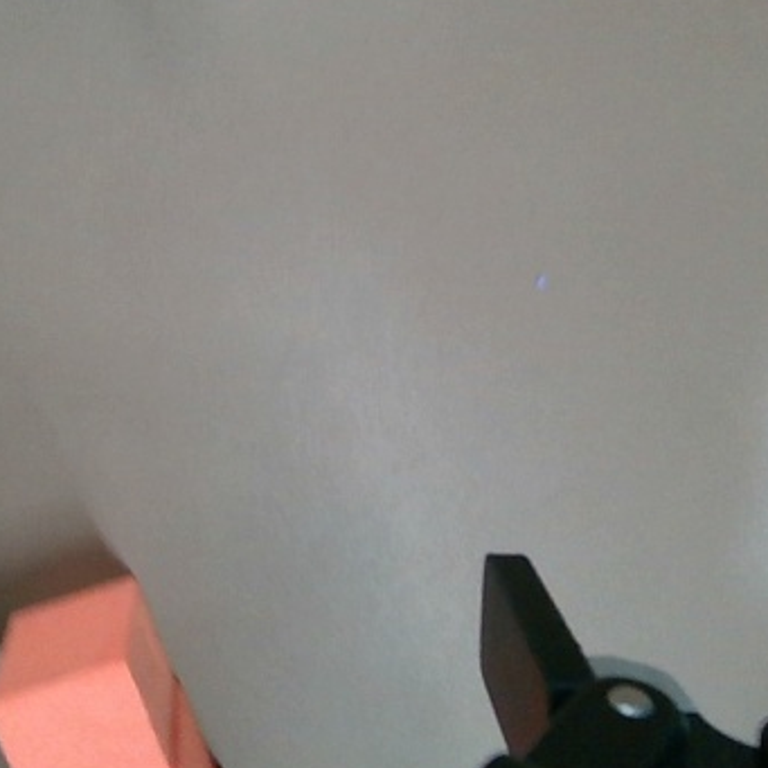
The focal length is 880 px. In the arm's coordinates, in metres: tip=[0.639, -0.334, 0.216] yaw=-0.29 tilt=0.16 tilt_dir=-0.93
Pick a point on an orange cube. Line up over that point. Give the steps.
Orange cube: pixel (79, 701)
Going straight down, the gripper lands at: (192, 321)
Error right in the image ~ -0.052 m
Error up in the image ~ -0.136 m
Image right, in the arm's axes = (cos(yaw), sin(yaw)) = (cos(-0.29), sin(-0.29)) = (0.958, -0.286)
Image up, in the arm's axes = (-sin(yaw), cos(yaw)) = (0.286, 0.958)
Move = error right * image right + error up * image up = -0.052 * (0.958, -0.286) + (-0.136) * (0.286, 0.958) = (-0.089, -0.115) m
Target = tip + move = (0.639, -0.334) + (-0.089, -0.115) = (0.550, -0.449) m
Distance to move = sqrt((-0.089)**2 + (-0.115)**2) = 0.145 m
Lined up before the move (within 0.02 m)? 0.145 >= 0.02, so no
